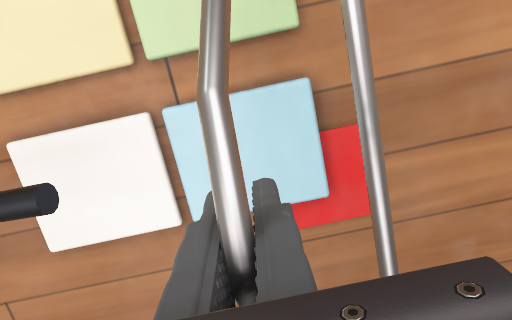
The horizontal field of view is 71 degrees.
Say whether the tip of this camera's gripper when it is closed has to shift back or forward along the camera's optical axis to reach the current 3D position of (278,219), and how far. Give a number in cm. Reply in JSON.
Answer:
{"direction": "back", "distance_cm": 5.3}

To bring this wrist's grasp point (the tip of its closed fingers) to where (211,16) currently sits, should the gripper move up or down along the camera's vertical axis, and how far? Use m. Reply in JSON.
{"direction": "up", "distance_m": 0.076}

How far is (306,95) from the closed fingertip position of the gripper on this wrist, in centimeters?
14.9

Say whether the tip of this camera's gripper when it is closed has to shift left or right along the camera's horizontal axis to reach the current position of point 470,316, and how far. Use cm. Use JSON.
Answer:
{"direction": "right", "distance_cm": 4.0}

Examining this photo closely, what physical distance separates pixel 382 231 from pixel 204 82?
0.470 ft

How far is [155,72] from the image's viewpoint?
30.7cm

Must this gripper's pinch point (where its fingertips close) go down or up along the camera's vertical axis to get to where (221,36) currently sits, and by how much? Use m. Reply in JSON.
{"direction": "up", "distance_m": 0.069}

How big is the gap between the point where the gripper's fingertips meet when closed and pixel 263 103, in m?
0.140

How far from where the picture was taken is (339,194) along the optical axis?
0.337 metres

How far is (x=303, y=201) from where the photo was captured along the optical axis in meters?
0.330

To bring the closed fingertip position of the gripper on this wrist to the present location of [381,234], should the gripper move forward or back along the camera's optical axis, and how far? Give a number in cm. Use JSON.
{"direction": "forward", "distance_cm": 2.9}

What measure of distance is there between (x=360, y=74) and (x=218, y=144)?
0.331 feet

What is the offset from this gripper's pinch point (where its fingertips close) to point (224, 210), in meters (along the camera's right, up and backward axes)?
(-0.005, 0.006, 0.063)

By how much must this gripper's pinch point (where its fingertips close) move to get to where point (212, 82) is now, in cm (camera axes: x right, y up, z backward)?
(-1.0, 5.0, 5.7)

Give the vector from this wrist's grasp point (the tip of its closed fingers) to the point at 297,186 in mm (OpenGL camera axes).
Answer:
(43, -1, -141)

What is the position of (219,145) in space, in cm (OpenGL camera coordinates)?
(-1.3, 0.5, -12.4)

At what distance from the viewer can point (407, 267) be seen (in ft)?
1.198

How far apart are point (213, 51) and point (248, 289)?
0.084m

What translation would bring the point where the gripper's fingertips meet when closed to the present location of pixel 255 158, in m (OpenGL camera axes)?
(0.005, 0.024, -0.134)

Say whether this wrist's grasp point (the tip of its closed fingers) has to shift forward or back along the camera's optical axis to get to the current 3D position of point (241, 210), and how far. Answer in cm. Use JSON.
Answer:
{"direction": "back", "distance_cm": 6.3}
